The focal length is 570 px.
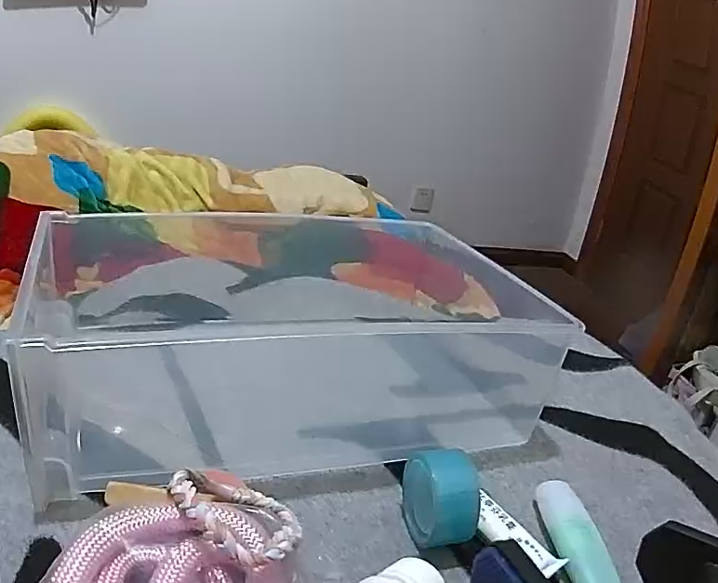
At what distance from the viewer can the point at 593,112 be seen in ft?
7.65

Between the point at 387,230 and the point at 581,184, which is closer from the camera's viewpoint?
the point at 387,230

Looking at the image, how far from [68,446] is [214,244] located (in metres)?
0.17

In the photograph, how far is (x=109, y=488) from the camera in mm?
181

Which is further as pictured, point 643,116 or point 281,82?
point 643,116

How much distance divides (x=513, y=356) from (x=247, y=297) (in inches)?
6.85

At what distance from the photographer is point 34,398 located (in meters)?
0.17

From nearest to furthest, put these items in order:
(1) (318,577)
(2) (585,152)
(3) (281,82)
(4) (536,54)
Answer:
(1) (318,577)
(3) (281,82)
(4) (536,54)
(2) (585,152)

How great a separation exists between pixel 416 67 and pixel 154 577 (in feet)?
6.48

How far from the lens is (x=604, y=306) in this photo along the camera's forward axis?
2.28 metres

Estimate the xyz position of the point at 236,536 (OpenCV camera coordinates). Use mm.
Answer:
(-37, 76, 164)

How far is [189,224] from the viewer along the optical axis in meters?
0.32

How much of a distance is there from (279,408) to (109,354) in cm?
7.1

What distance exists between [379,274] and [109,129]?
146.3cm

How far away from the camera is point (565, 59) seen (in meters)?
2.14

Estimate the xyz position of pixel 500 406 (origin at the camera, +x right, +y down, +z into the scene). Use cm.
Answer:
(7.1, 5.4, 27.1)

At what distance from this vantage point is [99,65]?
4.782 ft

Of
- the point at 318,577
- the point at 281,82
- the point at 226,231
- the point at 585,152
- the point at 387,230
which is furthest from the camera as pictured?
the point at 585,152

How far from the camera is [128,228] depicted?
1.005 feet

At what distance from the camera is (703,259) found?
1306 mm

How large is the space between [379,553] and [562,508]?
0.09 meters

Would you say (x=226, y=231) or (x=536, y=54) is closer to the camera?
(x=226, y=231)

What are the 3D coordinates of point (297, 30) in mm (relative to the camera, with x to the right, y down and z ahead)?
(-156, -830, 1671)
